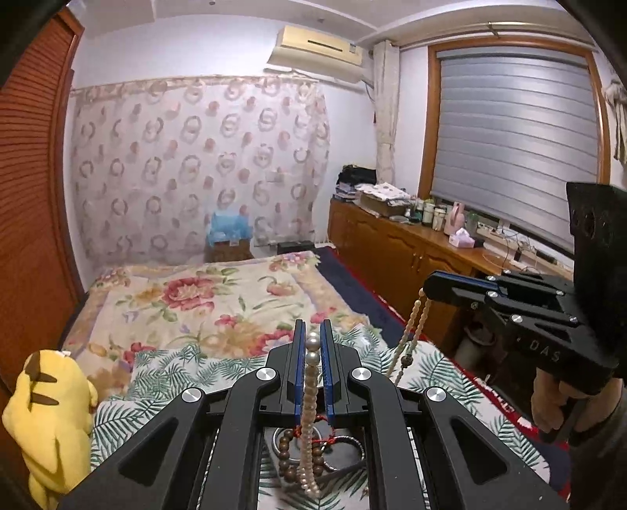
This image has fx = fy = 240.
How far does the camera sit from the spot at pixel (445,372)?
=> 40.3 cm or so.
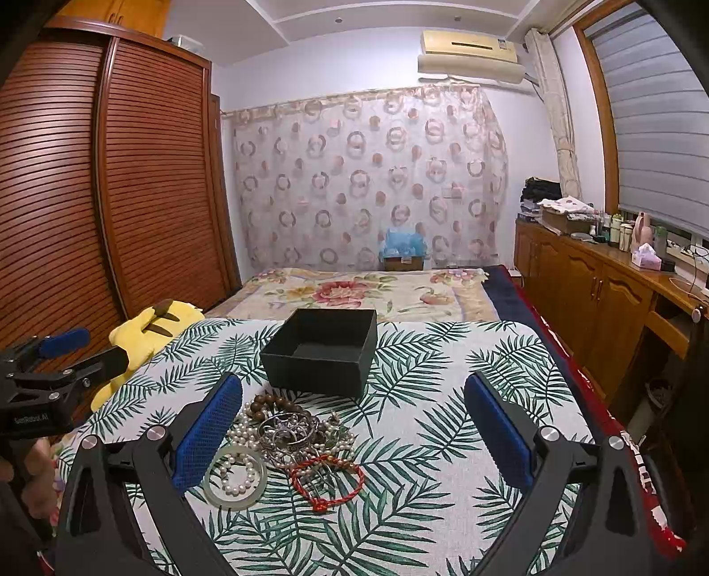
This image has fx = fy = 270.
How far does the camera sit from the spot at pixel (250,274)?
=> 250.6 cm or so.
